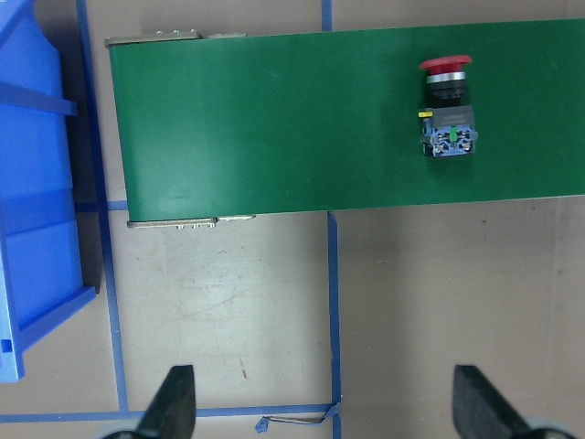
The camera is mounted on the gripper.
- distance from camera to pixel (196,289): 18.1 inches
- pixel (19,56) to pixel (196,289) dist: 10.5 inches
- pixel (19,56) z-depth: 13.6 inches
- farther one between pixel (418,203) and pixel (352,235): pixel (352,235)
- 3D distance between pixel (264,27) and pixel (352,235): 9.0 inches
